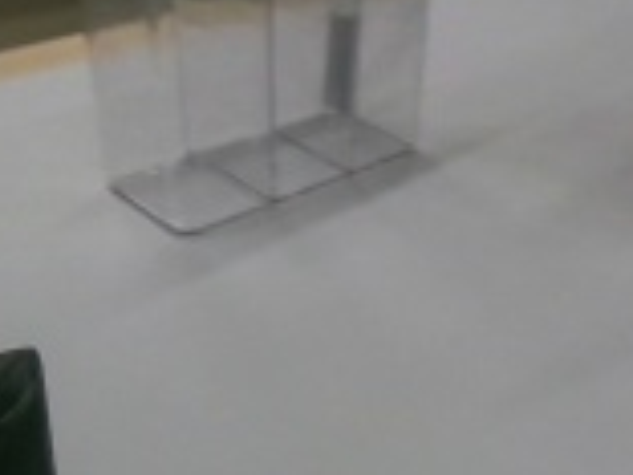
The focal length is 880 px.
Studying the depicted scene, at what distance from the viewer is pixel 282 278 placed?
31.1 centimetres

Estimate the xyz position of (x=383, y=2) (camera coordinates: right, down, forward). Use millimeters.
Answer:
(26, -89, 347)

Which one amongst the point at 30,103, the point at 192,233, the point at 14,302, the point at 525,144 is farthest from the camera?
the point at 30,103

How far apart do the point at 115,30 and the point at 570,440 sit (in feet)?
0.662

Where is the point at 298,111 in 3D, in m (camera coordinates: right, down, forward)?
(-0.006, -0.047, 0.341)

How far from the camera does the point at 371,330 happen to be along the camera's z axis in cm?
28.4

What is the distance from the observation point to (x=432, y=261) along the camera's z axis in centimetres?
32.0

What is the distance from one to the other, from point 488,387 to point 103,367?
116 mm

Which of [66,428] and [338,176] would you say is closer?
[66,428]

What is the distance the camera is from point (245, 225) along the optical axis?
342 millimetres

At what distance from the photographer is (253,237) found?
334 millimetres

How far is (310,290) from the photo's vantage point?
0.998 feet

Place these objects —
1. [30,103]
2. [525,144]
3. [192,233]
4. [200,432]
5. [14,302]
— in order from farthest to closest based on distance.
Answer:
[30,103] → [525,144] → [192,233] → [14,302] → [200,432]

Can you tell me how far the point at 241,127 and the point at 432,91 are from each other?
16.2cm

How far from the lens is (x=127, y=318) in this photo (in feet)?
0.950

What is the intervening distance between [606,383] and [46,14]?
157.0 cm

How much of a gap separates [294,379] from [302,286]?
0.050 metres

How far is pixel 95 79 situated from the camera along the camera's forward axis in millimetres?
337

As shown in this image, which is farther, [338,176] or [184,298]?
[338,176]

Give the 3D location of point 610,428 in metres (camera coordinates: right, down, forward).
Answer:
(0.084, 0.055, 0.244)

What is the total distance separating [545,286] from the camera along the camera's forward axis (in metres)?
0.306

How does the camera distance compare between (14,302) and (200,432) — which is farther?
(14,302)
